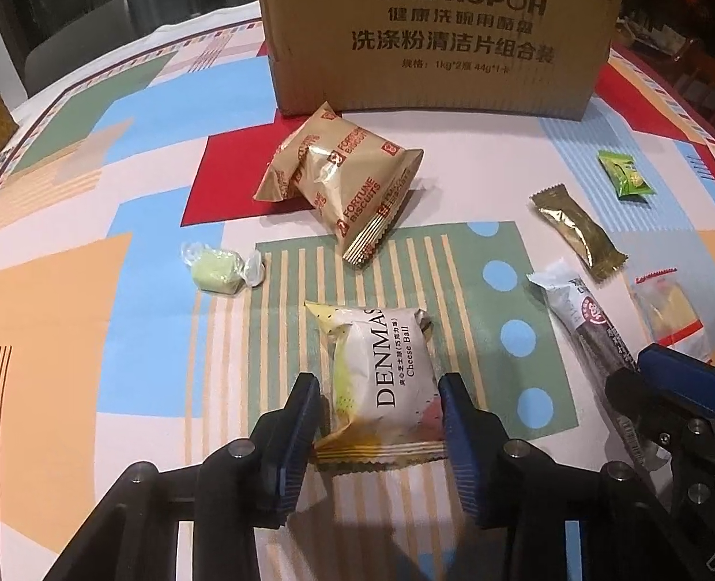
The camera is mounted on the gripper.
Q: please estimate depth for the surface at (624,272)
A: 0.151 metres.
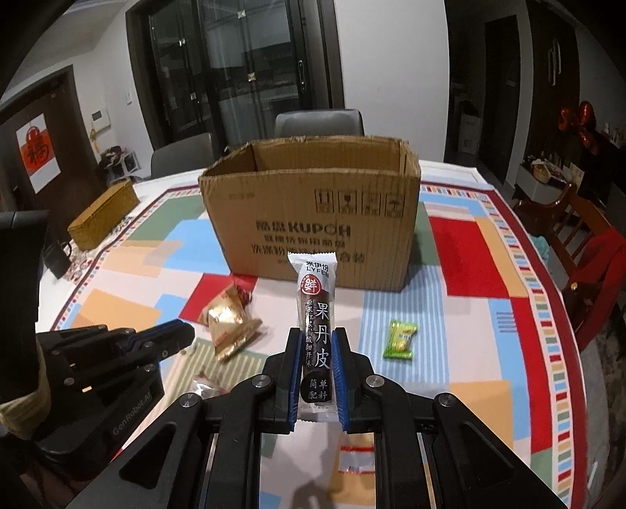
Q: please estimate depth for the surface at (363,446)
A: 0.164 metres.
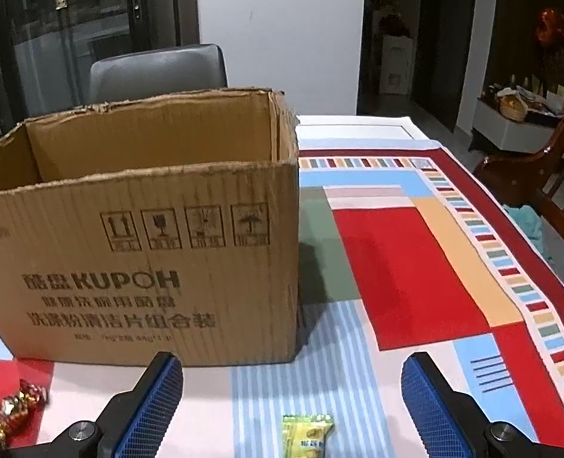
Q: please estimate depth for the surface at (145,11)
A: 1.168 metres.
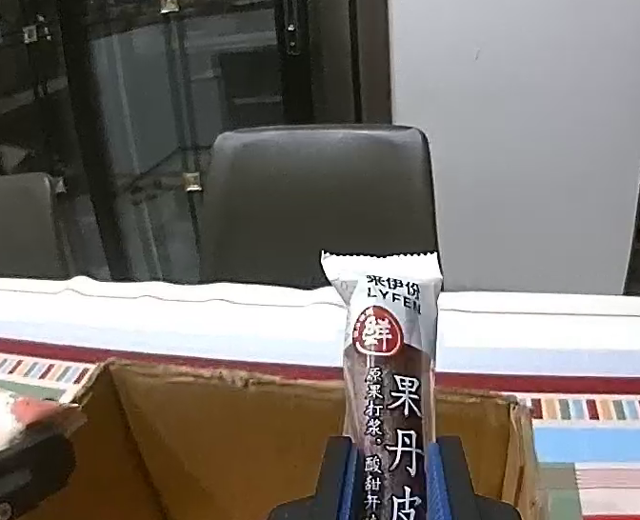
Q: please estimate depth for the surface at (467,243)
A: 1.413 metres.
